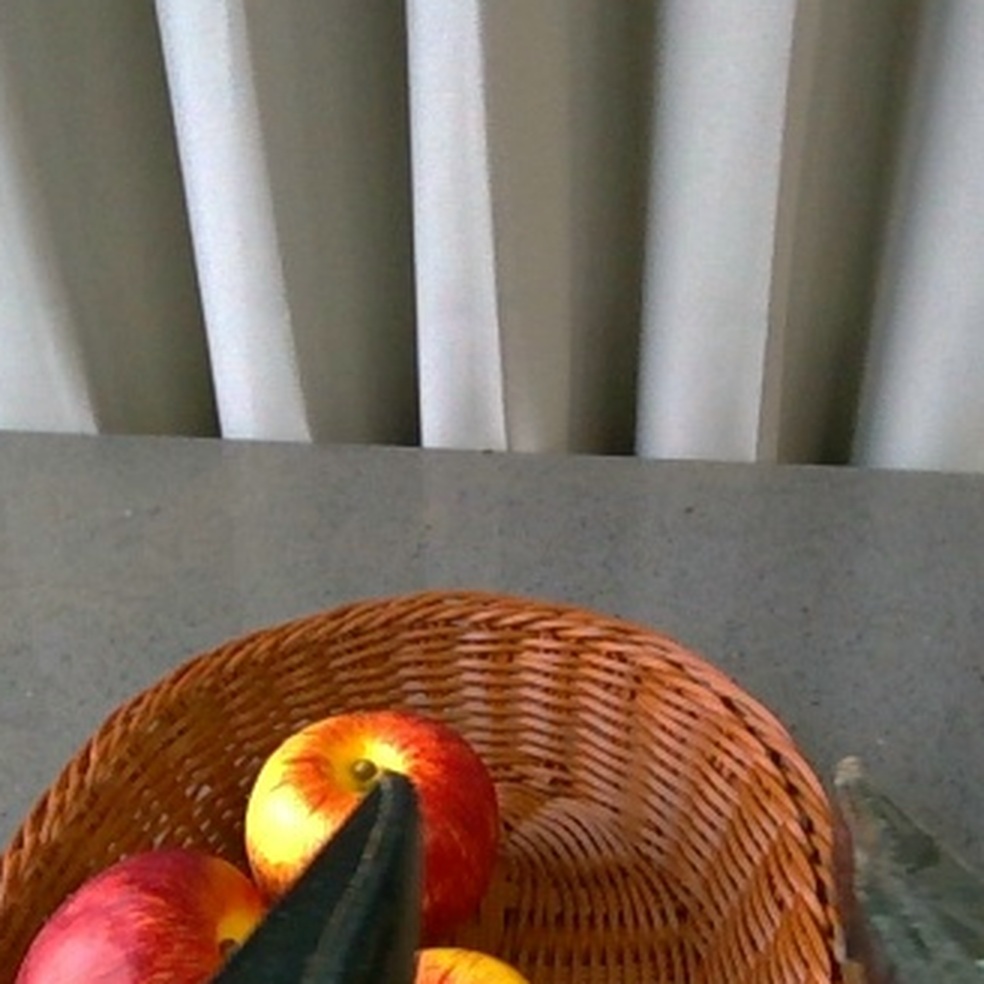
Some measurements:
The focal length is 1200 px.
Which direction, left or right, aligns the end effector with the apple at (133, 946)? left
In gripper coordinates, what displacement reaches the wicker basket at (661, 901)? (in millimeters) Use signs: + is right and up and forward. 42, -221, 204
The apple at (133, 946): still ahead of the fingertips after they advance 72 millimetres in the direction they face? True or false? True
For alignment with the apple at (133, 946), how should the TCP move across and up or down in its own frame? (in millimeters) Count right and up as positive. -96, -149
